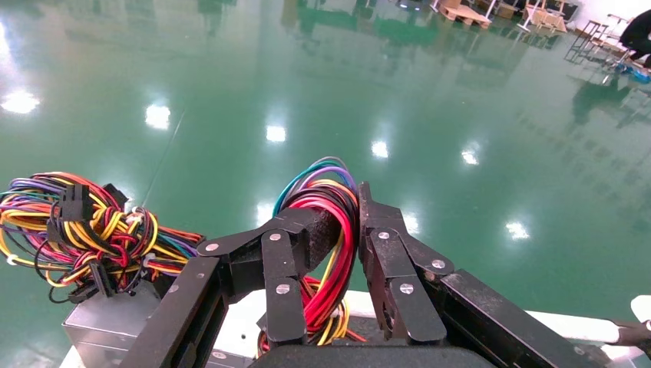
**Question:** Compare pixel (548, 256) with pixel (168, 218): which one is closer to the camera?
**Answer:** That's pixel (168, 218).

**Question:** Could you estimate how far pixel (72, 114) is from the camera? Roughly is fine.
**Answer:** About 5 feet.

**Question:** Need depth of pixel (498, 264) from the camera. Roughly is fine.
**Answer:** 5 feet or so.

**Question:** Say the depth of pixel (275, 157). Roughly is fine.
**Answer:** It's 6 feet away.

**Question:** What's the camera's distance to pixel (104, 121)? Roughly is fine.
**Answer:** Around 5 feet.

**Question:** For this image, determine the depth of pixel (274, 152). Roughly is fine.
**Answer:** 6 feet.

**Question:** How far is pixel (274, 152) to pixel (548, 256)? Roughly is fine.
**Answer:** 5 feet or so.

